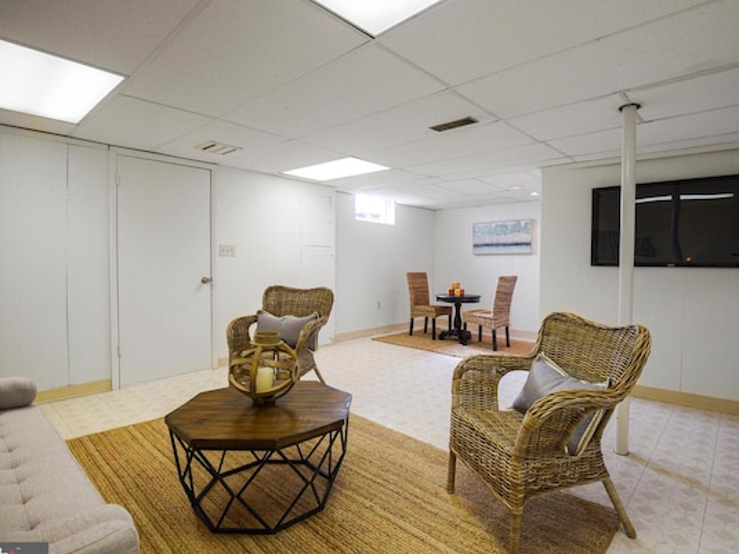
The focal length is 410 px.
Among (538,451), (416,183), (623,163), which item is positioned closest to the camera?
(538,451)

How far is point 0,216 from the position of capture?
3392mm

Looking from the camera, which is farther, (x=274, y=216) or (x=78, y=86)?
(x=274, y=216)

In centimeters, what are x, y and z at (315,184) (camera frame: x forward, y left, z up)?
(557, 71, 125)

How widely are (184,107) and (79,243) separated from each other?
180 centimetres

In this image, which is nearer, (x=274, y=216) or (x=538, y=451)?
(x=538, y=451)

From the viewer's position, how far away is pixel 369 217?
6.69 metres

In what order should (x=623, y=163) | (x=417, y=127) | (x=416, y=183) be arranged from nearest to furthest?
(x=623, y=163) → (x=417, y=127) → (x=416, y=183)

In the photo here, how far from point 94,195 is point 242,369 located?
2583mm

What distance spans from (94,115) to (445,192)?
4.26 metres

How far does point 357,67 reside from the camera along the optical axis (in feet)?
7.15

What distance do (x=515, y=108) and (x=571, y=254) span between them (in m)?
2.05

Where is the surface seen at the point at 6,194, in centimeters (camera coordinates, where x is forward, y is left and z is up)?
(341, 286, 65)

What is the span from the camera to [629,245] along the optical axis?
2517 millimetres

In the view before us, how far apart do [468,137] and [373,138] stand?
79 cm

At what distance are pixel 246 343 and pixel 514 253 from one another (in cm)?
495

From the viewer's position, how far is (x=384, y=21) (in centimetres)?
177

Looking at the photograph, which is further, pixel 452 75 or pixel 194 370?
pixel 194 370

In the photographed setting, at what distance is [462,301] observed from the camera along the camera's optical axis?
6.07m

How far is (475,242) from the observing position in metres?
7.33

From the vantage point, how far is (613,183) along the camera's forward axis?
3845 millimetres

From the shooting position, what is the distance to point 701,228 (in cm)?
332

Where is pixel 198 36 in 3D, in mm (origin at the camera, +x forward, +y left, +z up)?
(1952, 789, 1118)
